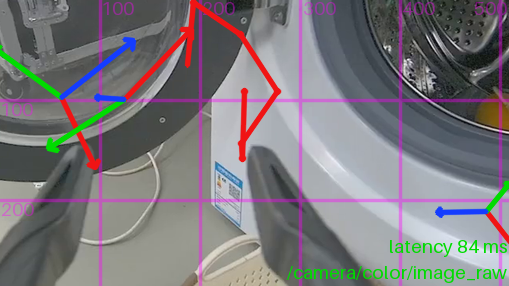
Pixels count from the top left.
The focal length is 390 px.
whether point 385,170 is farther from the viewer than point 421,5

No

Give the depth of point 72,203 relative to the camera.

Around 82 millimeters.

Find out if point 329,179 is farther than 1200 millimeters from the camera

No

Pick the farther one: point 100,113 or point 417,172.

I'd go with point 417,172.

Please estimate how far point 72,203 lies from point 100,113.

Best guess: 290 millimeters.

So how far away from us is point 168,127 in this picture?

About 482 millimeters from the camera.

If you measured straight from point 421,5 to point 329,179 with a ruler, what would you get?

They're about 423 millimeters apart.

